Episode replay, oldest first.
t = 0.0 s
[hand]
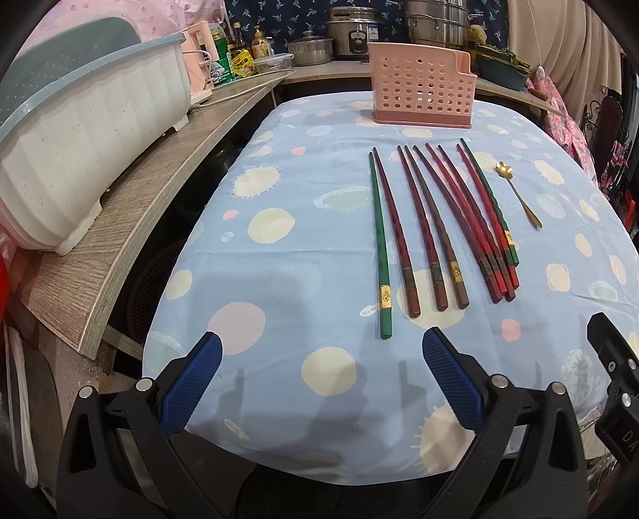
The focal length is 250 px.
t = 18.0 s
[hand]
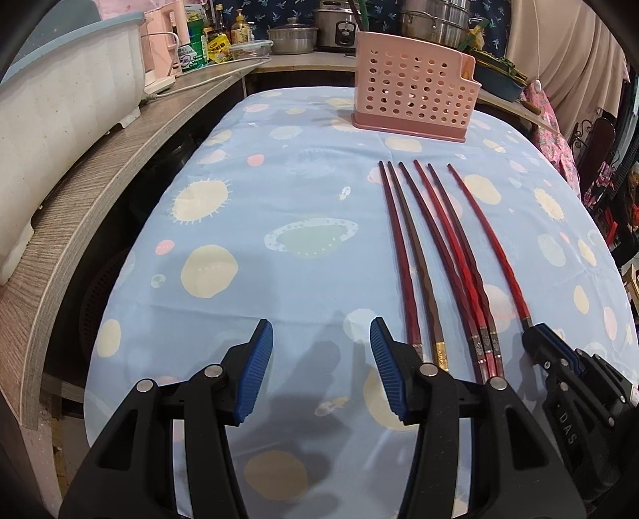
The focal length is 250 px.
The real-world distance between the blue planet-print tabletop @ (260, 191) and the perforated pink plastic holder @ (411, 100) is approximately 9.5 in.
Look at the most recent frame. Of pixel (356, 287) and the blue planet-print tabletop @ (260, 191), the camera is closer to pixel (356, 287).
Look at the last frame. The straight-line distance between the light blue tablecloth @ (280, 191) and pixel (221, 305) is 4.8 in.
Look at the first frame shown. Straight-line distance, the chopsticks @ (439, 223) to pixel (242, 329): 7.7 in.
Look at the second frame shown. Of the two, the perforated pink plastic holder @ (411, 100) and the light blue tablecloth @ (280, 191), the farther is the perforated pink plastic holder.
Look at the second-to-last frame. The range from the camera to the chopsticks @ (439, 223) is 8.3 in.
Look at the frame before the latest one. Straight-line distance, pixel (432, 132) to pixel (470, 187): 5.8 in.
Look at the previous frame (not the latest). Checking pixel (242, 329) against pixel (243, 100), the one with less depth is pixel (242, 329).
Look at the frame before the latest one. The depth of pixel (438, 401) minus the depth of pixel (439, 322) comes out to -1.3 in.
